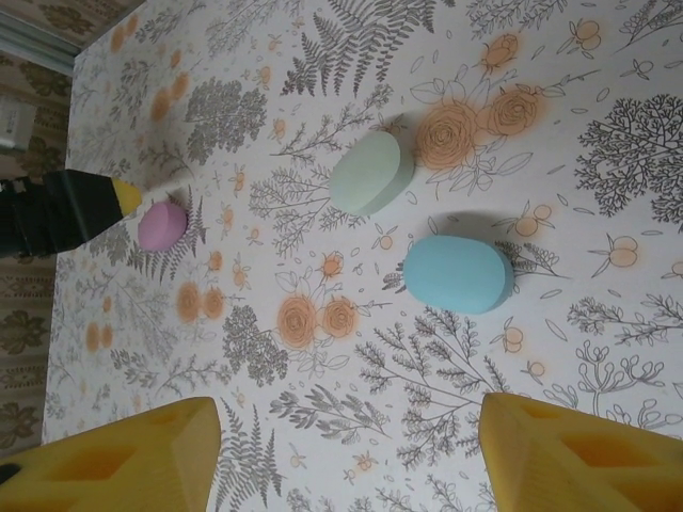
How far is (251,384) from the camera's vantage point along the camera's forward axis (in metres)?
0.348

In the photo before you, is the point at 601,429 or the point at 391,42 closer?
the point at 601,429

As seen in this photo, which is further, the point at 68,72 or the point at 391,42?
the point at 68,72

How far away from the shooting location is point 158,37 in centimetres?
50.0

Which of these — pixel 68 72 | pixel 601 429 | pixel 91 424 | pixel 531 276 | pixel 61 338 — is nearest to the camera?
pixel 601 429

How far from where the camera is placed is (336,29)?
1.069 ft

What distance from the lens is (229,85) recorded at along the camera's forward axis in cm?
40.3

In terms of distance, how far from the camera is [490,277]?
212 millimetres

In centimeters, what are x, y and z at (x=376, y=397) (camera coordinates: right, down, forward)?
(2.1, 9.3, 27.5)

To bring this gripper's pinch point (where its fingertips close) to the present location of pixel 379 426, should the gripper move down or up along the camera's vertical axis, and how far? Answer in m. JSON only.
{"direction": "down", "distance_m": 0.076}

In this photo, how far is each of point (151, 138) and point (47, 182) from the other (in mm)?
171

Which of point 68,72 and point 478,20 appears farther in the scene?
point 68,72

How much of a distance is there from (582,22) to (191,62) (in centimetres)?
38.3

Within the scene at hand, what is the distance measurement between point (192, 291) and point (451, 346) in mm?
268

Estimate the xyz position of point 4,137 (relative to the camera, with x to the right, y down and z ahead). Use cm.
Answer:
(-27.0, -9.4, 32.7)

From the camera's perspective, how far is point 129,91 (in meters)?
0.533

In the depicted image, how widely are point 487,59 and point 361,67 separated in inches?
3.77

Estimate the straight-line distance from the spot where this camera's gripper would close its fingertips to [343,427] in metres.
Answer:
0.212

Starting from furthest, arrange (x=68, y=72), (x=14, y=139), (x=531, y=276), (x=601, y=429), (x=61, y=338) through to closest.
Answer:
(x=68, y=72), (x=61, y=338), (x=14, y=139), (x=531, y=276), (x=601, y=429)

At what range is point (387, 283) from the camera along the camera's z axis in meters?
0.277

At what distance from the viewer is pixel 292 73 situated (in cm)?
35.1

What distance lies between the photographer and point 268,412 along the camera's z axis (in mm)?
333

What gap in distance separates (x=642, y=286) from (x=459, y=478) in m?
0.142

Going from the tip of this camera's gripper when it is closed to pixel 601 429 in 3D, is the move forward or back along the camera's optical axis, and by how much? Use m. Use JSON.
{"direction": "back", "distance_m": 0.022}

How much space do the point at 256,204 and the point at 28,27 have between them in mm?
598

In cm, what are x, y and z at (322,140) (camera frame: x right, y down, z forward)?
(-1.7, -9.0, 32.4)

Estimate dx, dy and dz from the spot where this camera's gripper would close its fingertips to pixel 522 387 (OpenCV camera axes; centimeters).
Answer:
(9.4, 3.5, 12.8)
